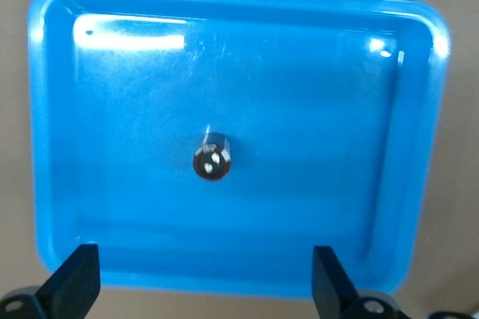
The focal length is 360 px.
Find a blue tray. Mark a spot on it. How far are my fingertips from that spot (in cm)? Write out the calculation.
Where the fingertips would meet: pixel (205, 266), depth ~ 16.4 cm
Blue tray: pixel (320, 85), depth ~ 32.1 cm
Ahead = object depth - fingertip depth = 32.1 - 16.4 = 15.7 cm
Right of the fingertips ~ 9.2 cm
Down from the fingertips ~ -10.1 cm
Total distance = sqrt(ahead**2 + right**2 + down**2) = sqrt(15.7**2 + 9.2**2 + (-10.1)**2) = 20.8 cm
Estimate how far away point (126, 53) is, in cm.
31.2
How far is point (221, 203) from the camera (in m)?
0.341
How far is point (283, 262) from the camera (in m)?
0.347
